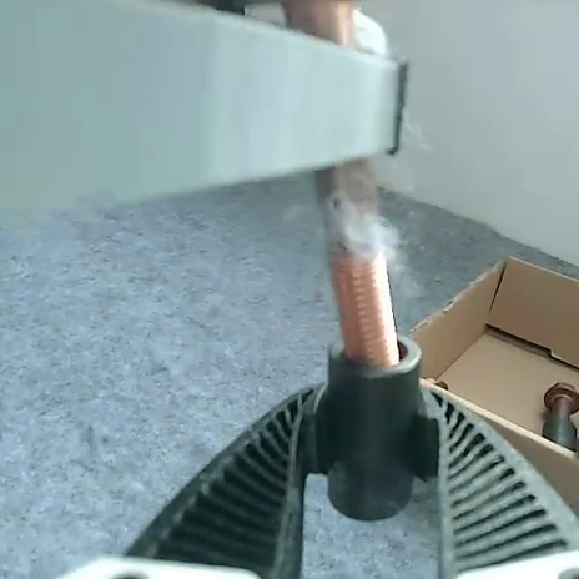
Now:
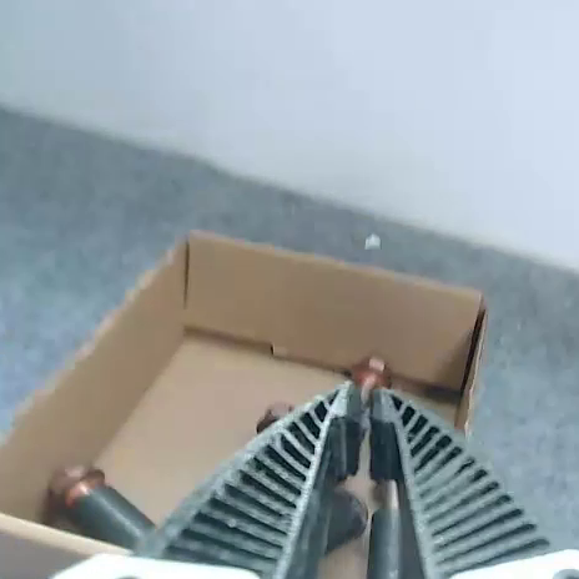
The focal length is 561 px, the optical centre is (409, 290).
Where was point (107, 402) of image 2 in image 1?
[445, 352]
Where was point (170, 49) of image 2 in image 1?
[491, 143]
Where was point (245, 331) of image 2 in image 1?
[531, 336]
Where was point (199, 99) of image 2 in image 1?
[501, 180]
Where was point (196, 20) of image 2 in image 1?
[518, 124]
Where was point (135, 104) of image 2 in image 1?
[450, 180]
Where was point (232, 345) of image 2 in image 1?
[518, 346]
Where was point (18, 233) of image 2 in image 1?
hidden
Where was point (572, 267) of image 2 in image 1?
out of view
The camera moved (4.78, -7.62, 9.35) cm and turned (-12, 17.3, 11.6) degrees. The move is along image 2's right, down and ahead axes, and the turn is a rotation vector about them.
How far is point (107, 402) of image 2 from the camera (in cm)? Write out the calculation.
Match in image 1: (445, 352)
Lens distortion: small
Without the rotation = (445, 352) rotated by (12, -17.3, -11.6) degrees = (274, 243)
Shift in x = 274 - 107 = 167 px
Pixels from centre = 274 - 409 = -135 px
Depth = (focal length · move right - pixels from centre · move ahead) / shift = (561 · 4.78 - (-135) · 9.35) / 167 = (2681.58 - (-1262.25)) / 167 = 3943.83 / 167 = 23.6 cm
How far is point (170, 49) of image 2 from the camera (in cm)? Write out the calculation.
Match in image 1: (491, 143)
Lens distortion: small
Without the rotation = (491, 143) rotated by (12, -17.3, -11.6) degrees = (273, 9)
Shift in x = 273 - 170 = 103 px
Pixels from centre = 273 - 409 = -136 px
Depth = (focal length · move right - pixels from centre · move ahead) / shift = (561 · 4.78 - (-136) · 9.35) / 103 = (2681.58 - (-1271.6)) / 103 = 3953.18 / 103 = 38.4 cm
